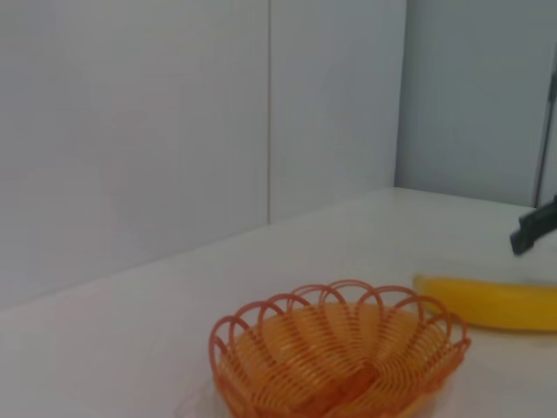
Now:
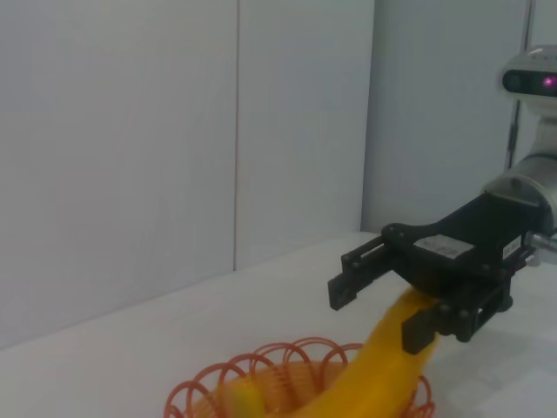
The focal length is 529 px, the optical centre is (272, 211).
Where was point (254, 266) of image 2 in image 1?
[288, 220]
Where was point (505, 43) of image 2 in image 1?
out of view
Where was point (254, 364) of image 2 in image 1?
[291, 303]
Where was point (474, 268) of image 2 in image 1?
moved
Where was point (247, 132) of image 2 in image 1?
[281, 85]
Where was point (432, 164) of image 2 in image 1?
[469, 116]
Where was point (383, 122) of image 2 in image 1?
[418, 74]
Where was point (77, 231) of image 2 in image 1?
[118, 181]
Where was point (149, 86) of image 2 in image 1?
[184, 38]
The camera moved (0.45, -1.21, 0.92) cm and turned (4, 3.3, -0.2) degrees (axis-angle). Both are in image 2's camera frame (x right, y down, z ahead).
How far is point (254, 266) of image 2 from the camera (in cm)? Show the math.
Match in image 1: (288, 220)
Lens distortion: small
With the camera's turn undone = (288, 220) rotated by (-4, -3.3, 0.2) degrees = (257, 257)
Parallax in y = 257 - 266 = -9 px, too small to triangulate
Depth by eye ≈ 72.9 cm
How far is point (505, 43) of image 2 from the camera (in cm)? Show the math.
Match in image 1: out of view, so can't triangulate
Depth by eye ≈ 79.7 cm
